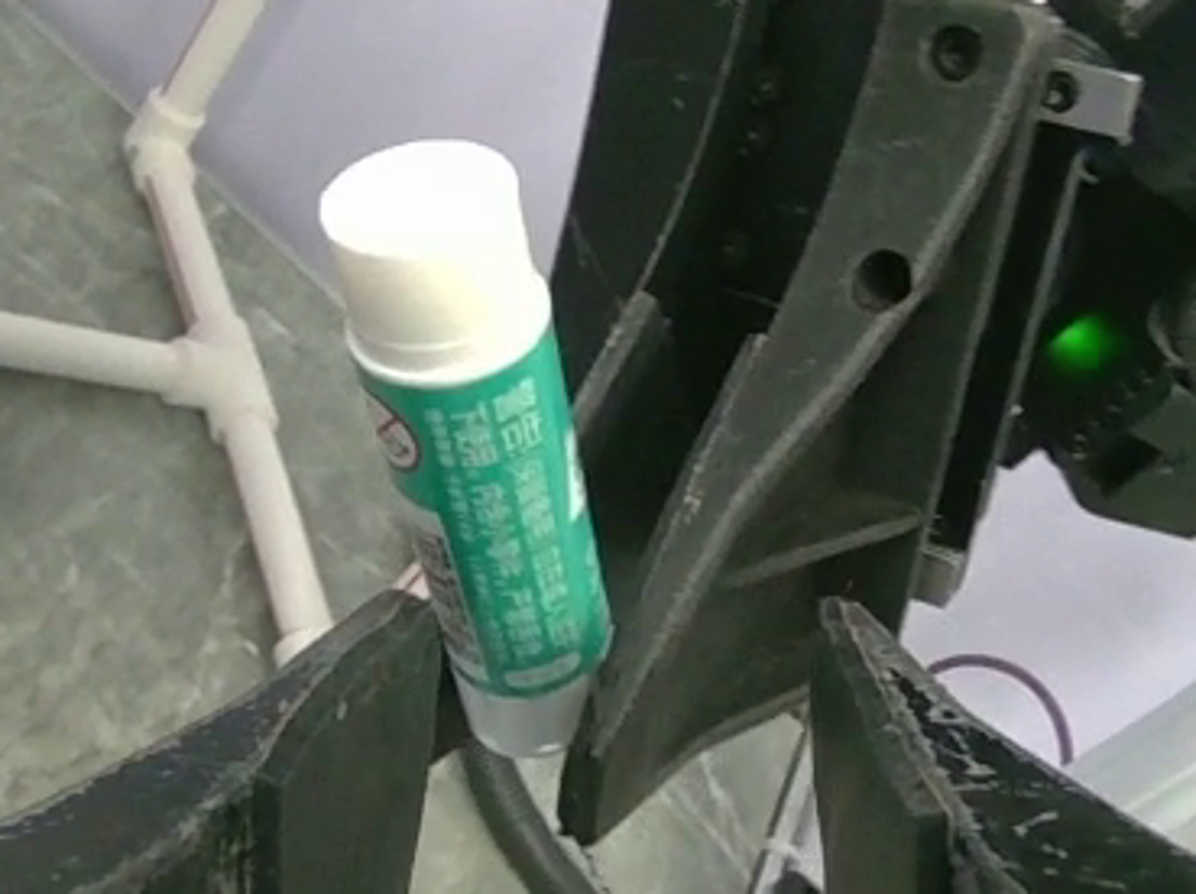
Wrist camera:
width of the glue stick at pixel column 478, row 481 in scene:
2 centimeters
